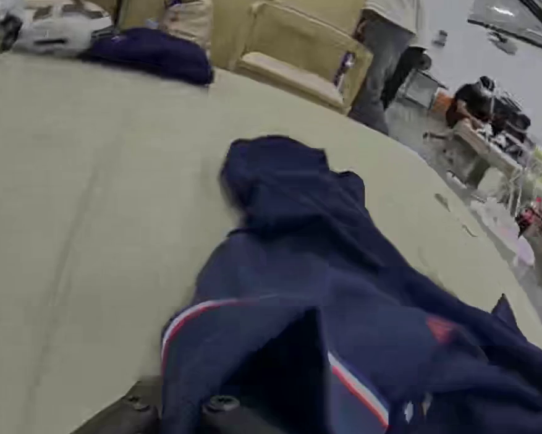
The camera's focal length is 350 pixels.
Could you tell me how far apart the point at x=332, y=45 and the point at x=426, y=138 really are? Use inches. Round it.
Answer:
about 138 in
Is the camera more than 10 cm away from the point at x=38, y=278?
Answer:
yes
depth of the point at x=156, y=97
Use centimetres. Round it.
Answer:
about 59 cm
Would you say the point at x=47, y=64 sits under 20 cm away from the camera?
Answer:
no
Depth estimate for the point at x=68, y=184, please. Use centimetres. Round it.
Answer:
about 31 cm
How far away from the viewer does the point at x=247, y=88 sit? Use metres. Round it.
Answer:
about 0.88 m
